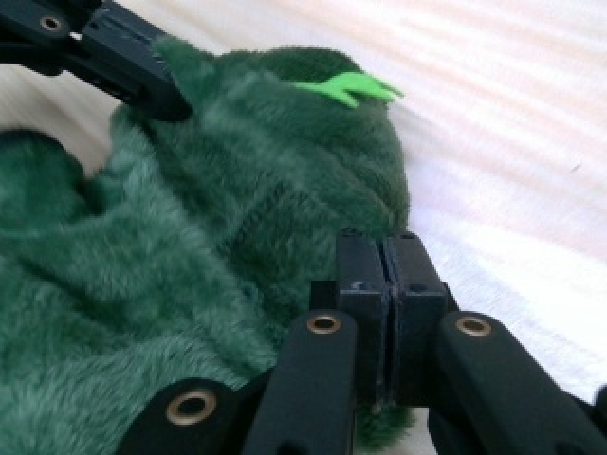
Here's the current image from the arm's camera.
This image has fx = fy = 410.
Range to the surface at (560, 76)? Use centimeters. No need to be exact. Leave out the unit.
15

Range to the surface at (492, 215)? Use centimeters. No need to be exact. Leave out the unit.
14

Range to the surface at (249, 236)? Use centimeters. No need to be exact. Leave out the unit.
11

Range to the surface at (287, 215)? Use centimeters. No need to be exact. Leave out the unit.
11

